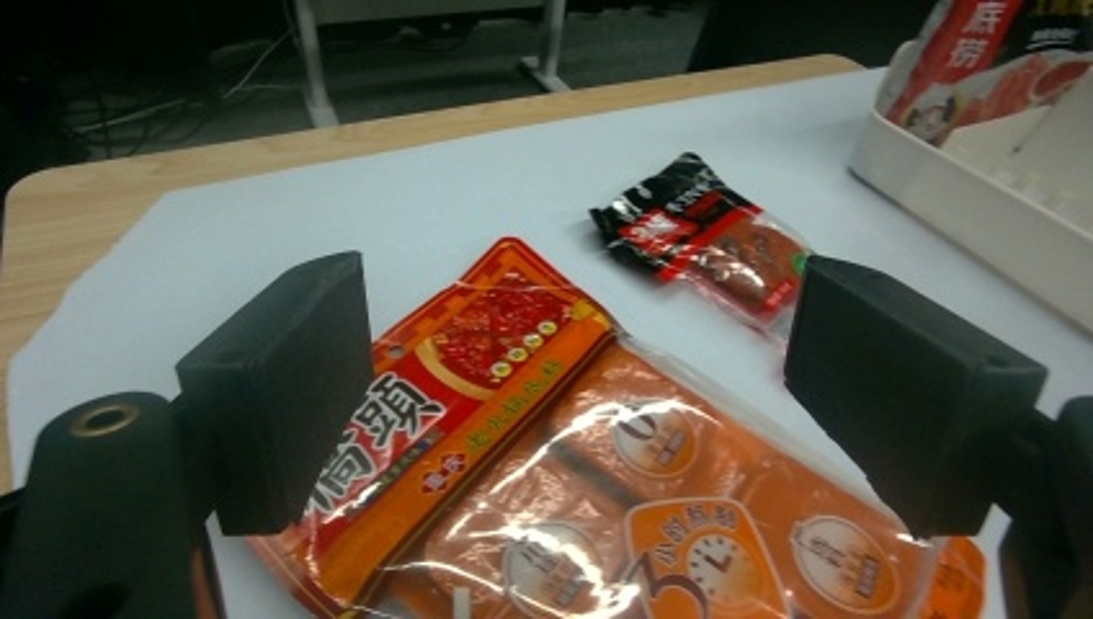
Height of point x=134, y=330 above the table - 0 cm
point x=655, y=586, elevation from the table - 2 cm
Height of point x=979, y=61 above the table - 10 cm
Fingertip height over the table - 14 cm
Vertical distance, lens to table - 21 cm
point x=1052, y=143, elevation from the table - 4 cm
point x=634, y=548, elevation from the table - 2 cm
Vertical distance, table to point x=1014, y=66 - 10 cm
